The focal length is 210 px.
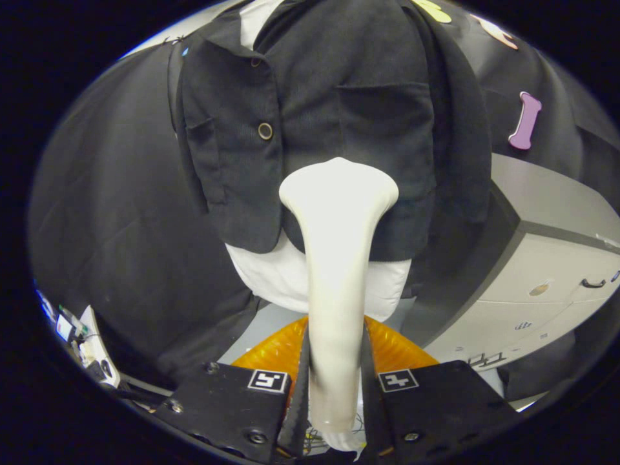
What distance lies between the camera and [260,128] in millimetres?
204

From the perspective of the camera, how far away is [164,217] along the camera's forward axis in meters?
0.782

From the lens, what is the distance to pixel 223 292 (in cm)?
124.0

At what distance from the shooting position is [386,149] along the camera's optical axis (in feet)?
0.555

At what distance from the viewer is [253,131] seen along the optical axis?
20.8 cm

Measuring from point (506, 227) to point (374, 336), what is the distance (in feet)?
0.617

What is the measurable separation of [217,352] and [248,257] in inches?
56.31

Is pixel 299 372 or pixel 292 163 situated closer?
pixel 299 372

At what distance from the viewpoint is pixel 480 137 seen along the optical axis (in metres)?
0.137

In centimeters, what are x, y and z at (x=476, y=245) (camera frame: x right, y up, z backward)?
(21.3, -1.9, -20.4)

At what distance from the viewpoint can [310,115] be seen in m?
0.180

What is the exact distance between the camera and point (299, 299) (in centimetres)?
37.1

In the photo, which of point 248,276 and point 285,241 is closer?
point 285,241

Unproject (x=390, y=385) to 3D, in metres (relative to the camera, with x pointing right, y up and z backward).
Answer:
(0.028, -0.068, -0.053)

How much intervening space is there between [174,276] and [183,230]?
0.283 metres

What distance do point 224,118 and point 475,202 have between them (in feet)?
1.084

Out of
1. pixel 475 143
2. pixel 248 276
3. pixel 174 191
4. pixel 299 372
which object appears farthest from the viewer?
pixel 174 191
